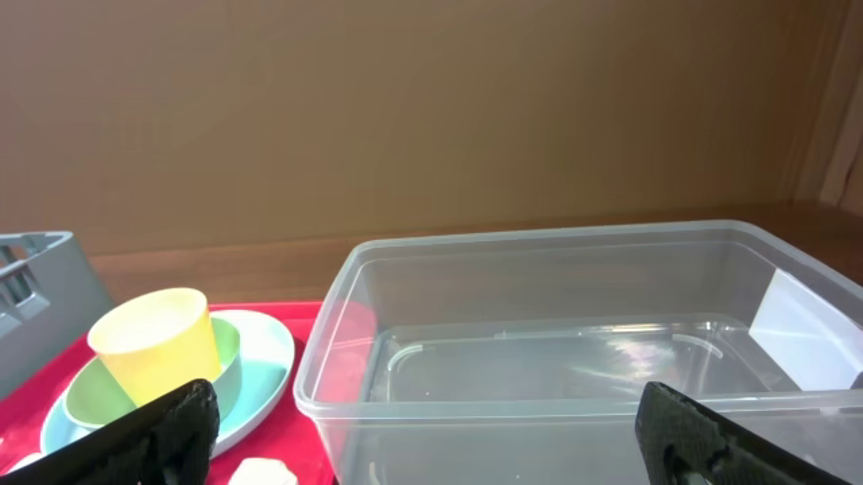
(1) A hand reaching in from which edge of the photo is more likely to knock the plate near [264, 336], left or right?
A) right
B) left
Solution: B)
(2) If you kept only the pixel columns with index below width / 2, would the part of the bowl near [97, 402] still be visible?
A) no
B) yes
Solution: B)
